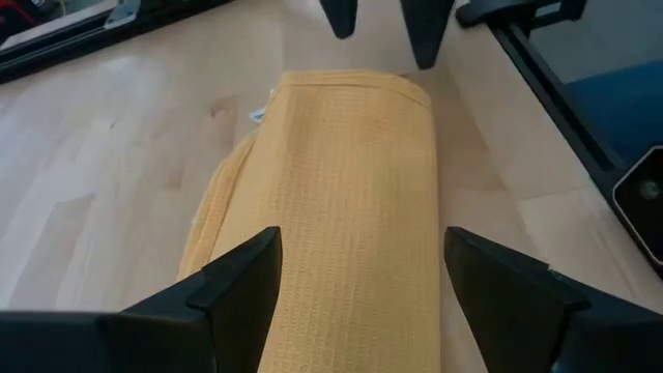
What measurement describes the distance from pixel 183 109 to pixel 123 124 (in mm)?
82

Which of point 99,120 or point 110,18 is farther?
point 110,18

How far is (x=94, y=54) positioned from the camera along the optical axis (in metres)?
0.52

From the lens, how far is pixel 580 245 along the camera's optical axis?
0.609 ft

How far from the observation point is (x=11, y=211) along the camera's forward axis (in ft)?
1.12

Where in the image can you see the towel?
(352, 207)

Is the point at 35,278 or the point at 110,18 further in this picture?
the point at 110,18

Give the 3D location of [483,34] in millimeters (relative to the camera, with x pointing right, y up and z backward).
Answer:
(139, 146, -311)

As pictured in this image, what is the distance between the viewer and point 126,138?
1.209ft

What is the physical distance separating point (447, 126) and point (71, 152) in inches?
15.95

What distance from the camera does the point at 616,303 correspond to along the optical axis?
6.0 cm

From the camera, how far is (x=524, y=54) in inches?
10.89

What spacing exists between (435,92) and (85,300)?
0.33 meters

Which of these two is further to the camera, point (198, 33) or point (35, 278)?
point (198, 33)

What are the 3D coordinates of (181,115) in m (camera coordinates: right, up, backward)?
(-0.166, 0.082, -0.363)

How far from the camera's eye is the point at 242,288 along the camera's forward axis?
72 mm

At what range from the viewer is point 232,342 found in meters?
0.07

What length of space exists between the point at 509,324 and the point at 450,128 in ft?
0.68
